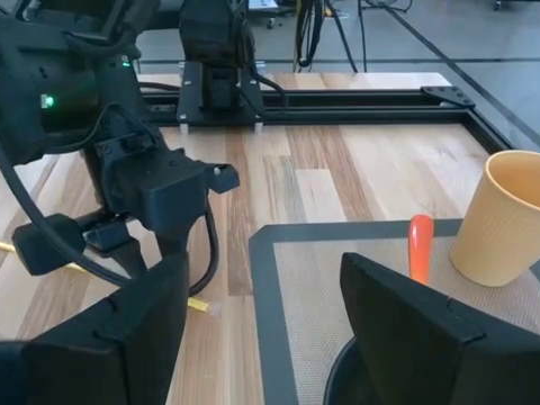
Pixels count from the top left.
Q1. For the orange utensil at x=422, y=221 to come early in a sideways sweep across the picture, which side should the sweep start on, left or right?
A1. Right.

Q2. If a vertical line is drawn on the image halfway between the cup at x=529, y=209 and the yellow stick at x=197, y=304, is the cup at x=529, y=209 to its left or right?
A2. Right.

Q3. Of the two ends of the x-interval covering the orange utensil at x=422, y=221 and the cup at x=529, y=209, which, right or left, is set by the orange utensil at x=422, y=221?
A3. Left.

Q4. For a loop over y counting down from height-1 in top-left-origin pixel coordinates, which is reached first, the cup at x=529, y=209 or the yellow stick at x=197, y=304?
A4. The yellow stick.

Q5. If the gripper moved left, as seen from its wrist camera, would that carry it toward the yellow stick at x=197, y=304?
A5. Yes.

